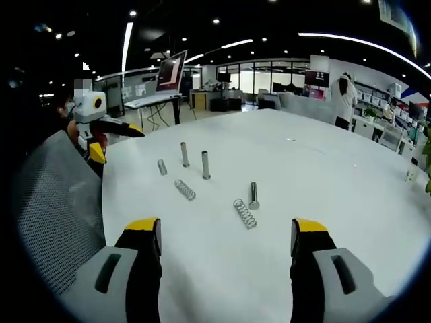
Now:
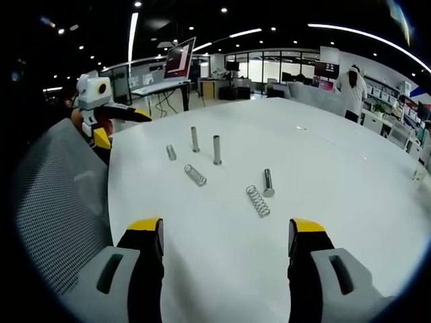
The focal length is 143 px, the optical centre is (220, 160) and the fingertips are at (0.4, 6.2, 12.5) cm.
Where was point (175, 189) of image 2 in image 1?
[166, 203]
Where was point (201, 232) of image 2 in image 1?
[190, 244]
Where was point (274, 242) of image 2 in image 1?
[262, 252]
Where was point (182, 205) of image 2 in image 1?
[172, 219]
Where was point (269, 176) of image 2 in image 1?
[255, 189]
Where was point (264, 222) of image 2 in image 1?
[252, 233]
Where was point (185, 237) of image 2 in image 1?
[176, 249]
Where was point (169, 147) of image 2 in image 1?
[160, 161]
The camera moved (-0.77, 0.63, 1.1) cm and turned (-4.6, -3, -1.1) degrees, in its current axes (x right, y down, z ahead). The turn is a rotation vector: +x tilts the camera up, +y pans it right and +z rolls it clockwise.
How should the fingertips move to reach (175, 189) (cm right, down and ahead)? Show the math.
In image 1: (166, 203)
Lens distortion: small
Without the rotation = (166, 203) rotated by (4.6, 3, 1.1) degrees = (175, 189)
Disparity in x = 175 - 175 = 0 px, too small to triangulate
Estimated depth: about 23.0 cm
Right of the camera: about -7.7 cm
Down from the camera: about 4.9 cm
Offset = (right, down, depth) - fingertips = (-7.7, 4.9, 23.0) - (0.4, 6.2, 12.5) = (-8.1, -1.3, 10.5) cm
Between the fingers? no
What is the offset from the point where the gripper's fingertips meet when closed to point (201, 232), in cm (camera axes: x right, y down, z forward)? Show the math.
In image 1: (190, 244)
Lens distortion: too large to triangulate
Estimated depth: about 16.3 cm
Right of the camera: about -2.5 cm
Down from the camera: about 9.1 cm
Offset = (right, down, depth) - fingertips = (-2.5, 9.1, 16.3) - (0.4, 6.2, 12.5) = (-2.9, 2.9, 3.8) cm
Between the fingers? no
